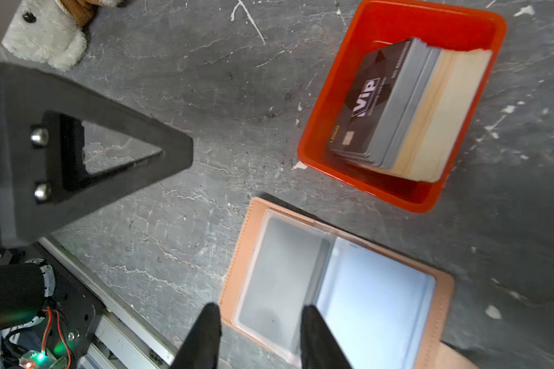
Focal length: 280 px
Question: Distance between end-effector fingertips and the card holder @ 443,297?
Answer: 16.0 centimetres

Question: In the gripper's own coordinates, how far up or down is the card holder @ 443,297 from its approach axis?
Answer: down: 7.5 centimetres

